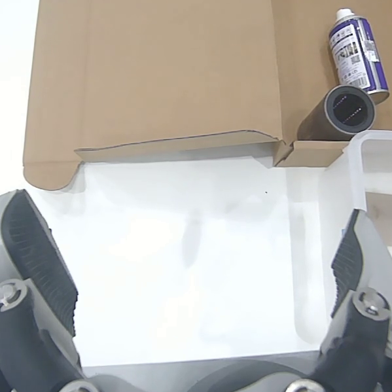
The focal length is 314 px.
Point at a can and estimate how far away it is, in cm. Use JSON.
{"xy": [357, 54], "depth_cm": 32.9}
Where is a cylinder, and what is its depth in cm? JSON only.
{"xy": [343, 112], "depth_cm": 30.6}
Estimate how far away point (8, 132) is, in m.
0.35
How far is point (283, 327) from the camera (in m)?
0.32
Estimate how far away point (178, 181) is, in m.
0.34
